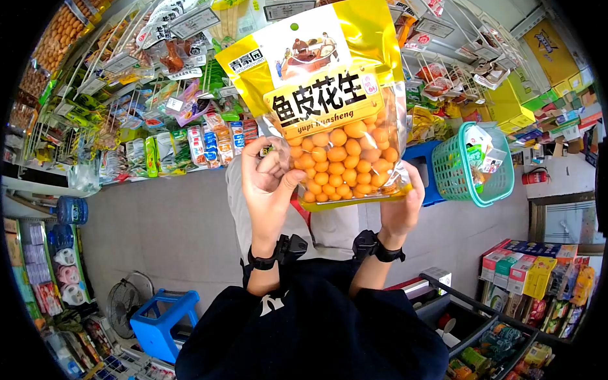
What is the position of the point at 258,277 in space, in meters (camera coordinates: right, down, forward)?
(-0.089, 0.171, 0.357)

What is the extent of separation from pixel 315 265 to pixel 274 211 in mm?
301

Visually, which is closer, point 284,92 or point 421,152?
point 284,92

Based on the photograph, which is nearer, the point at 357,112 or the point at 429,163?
the point at 357,112

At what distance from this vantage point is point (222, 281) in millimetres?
1095

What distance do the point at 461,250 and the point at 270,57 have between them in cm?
169.1

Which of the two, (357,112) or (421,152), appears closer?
(357,112)

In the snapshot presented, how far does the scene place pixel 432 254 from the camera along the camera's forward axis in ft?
3.911

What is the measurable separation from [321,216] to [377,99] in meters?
0.466

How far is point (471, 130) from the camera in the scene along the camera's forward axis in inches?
20.98

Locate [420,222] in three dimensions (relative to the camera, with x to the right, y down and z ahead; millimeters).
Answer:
(781, 223, 1163)

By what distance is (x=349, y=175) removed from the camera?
217 millimetres

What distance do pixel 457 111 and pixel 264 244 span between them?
1137mm

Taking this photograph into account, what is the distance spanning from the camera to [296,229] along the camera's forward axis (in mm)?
593

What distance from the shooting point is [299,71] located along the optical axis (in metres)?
0.156

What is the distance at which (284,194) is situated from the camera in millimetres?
235

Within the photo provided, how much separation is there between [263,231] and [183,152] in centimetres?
84.6

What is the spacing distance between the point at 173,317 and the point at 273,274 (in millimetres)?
864

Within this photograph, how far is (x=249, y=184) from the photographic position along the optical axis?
0.229m

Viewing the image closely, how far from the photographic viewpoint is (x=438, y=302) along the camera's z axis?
80.5cm

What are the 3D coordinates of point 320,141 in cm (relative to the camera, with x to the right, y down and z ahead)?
(1.7, -4.9, 19.7)
